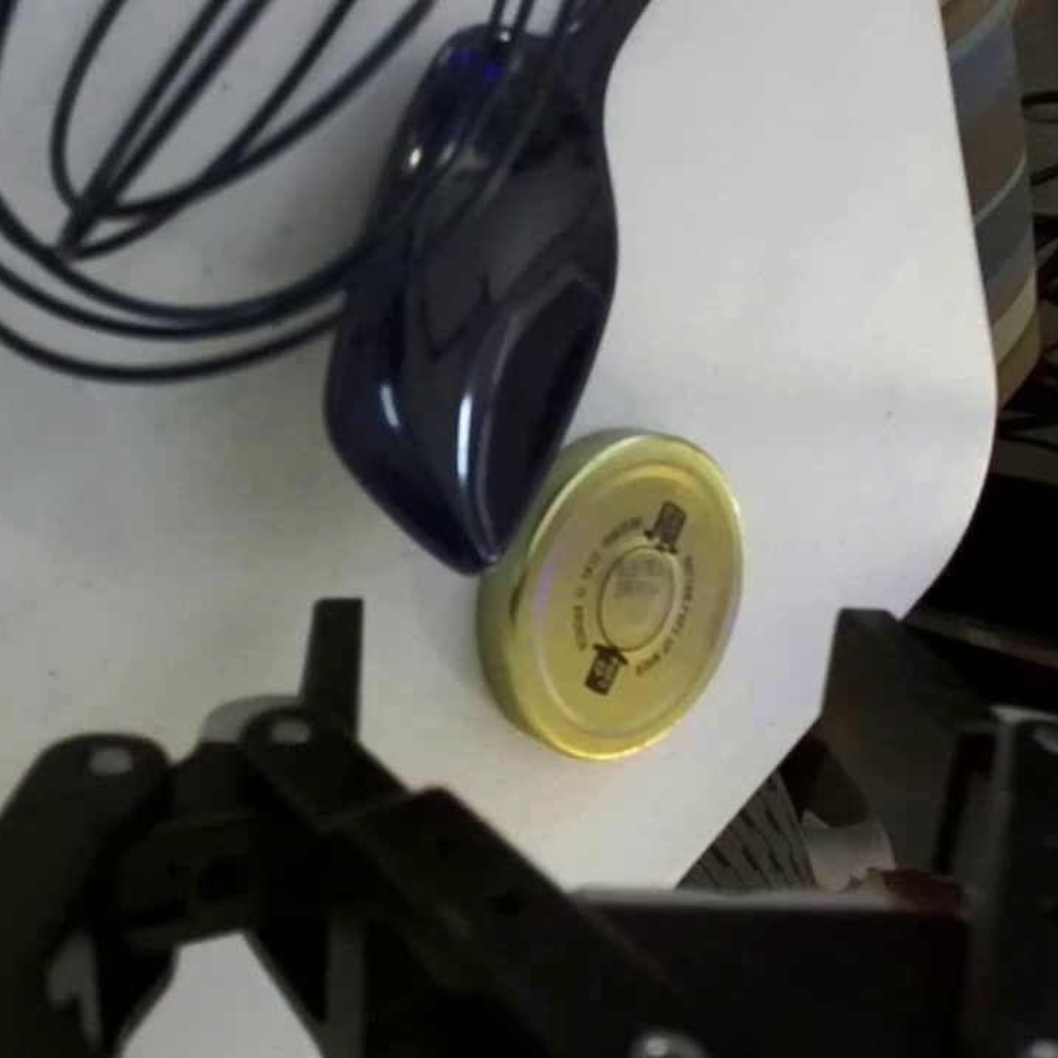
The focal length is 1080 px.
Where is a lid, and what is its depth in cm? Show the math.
Position in the image: (612, 585)
Opposite edges: (532, 734), (704, 453)
Span in pixels = √((704 − 532)² + (734 − 453)²) = 329 px
True span ≈ 6.5 cm
Distance = focal length × true span / span in pixels = 1080 × 6.5 / 329 = 21.3 cm
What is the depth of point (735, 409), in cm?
23.1
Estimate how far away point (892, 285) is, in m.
0.257
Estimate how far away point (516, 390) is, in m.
0.152
